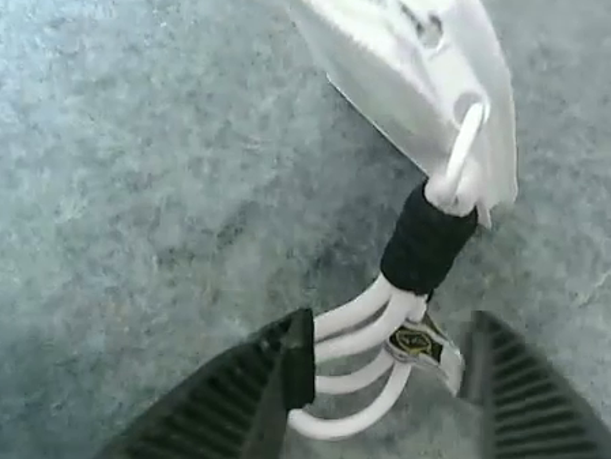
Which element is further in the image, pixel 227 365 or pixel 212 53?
pixel 212 53

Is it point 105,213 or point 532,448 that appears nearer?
point 532,448

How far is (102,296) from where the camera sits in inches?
9.69

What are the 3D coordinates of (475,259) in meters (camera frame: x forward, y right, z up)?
(0.268, 0.076, -0.013)

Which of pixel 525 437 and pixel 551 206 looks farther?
pixel 551 206

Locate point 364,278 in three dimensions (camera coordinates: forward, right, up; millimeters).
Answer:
(259, 25, -21)

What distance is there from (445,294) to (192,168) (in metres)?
0.12

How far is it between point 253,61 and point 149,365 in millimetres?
154

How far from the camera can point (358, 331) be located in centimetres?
15.3

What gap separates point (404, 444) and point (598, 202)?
0.15 m

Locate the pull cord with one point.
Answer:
(432, 239)

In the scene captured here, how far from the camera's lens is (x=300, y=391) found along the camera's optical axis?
0.403 feet

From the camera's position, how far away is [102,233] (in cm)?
25.8

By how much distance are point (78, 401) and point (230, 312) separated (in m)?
0.06

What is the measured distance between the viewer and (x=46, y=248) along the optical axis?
25.3 centimetres

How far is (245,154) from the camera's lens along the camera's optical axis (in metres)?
0.28

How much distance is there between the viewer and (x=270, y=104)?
29.5 cm

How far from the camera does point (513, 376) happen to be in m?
0.10
